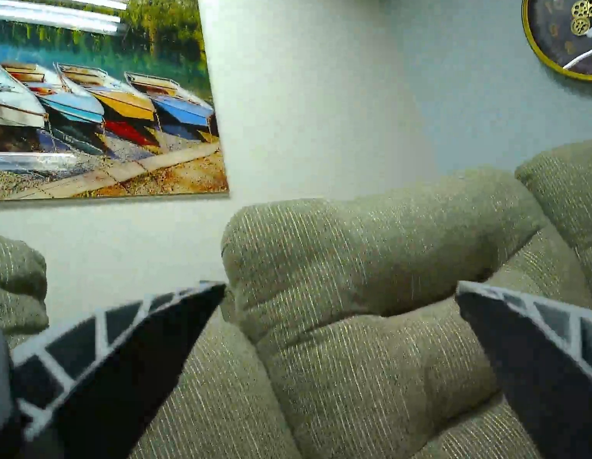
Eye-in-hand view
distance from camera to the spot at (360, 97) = 5 ft.
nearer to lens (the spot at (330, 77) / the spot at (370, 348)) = The spot at (370, 348).
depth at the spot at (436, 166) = 5 ft.
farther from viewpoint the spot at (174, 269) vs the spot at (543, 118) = The spot at (543, 118).
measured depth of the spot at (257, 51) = 4 ft.
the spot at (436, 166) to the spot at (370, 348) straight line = 4 ft.
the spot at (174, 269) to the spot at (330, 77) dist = 3 ft.
